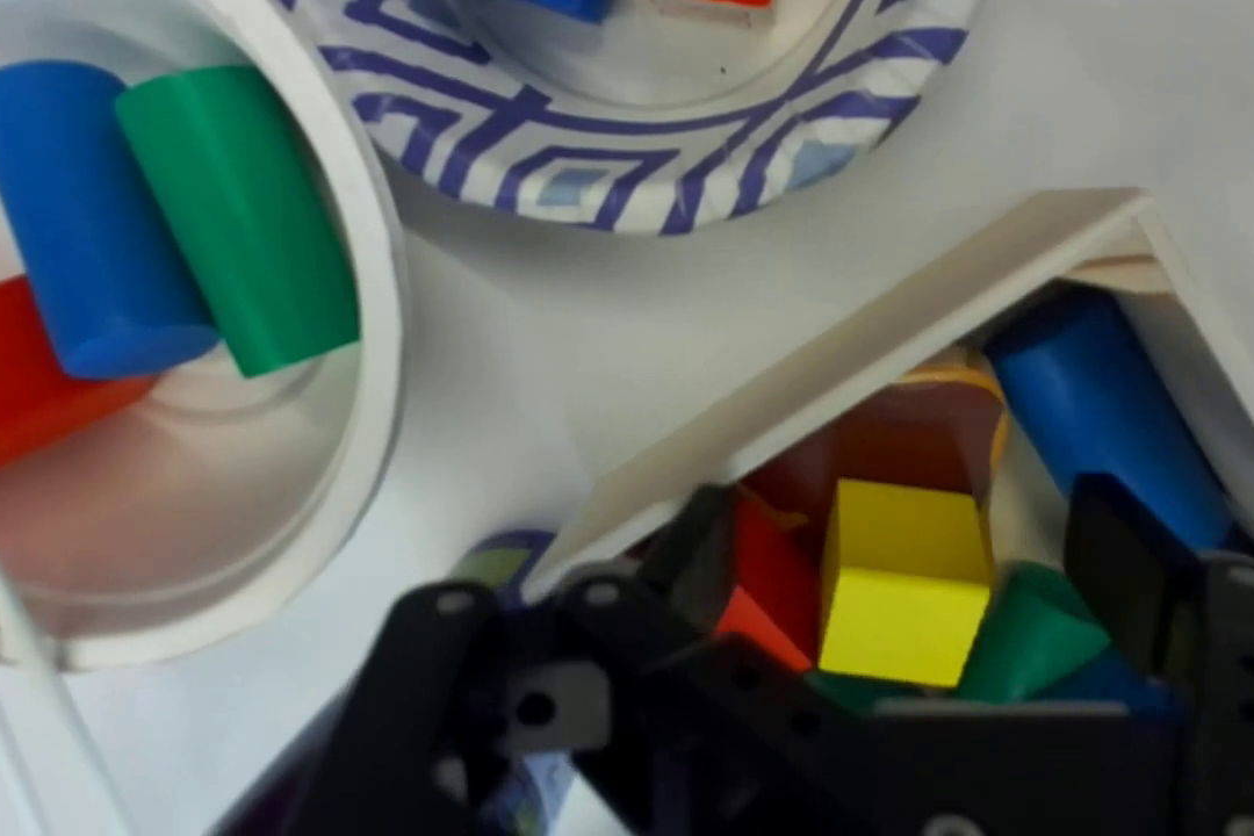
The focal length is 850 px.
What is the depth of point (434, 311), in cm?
21.5
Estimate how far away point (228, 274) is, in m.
0.175
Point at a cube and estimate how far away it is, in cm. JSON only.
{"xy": [907, 555], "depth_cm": 17.8}
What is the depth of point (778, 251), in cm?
20.6
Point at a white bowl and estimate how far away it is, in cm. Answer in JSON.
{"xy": [174, 518], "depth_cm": 20.2}
